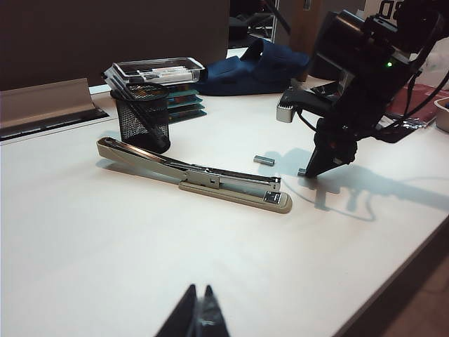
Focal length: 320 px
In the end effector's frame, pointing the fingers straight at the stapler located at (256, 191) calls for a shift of 42 millimeters right and 158 millimeters down.
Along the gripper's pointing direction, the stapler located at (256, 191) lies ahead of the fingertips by 303 millimeters.
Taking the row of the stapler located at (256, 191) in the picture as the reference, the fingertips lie below it.
